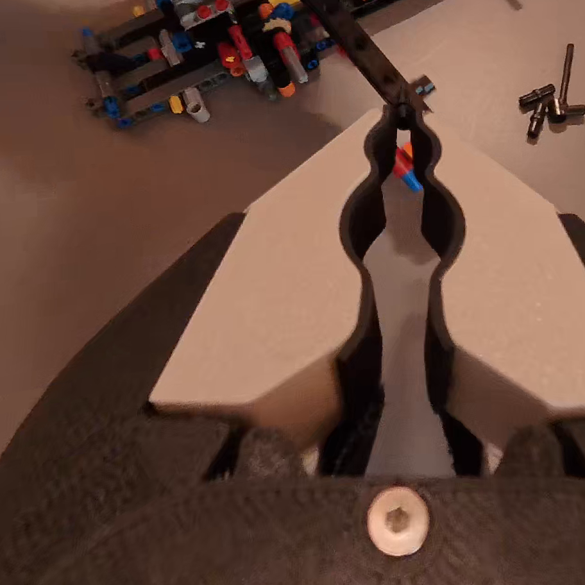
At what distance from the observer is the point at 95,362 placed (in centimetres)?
7.9

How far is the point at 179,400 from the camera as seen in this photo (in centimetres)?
7.3

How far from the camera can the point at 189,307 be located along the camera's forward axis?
83 millimetres

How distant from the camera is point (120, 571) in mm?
58

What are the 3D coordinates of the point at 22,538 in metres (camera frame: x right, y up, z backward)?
(-0.025, -0.022, -0.066)

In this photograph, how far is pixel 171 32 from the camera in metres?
0.251

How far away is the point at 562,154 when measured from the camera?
18.7 cm

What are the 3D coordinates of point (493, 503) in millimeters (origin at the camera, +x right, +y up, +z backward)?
(20, -20, -54)

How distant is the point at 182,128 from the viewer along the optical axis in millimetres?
246

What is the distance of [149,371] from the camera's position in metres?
0.077

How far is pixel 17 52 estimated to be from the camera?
28.9 centimetres
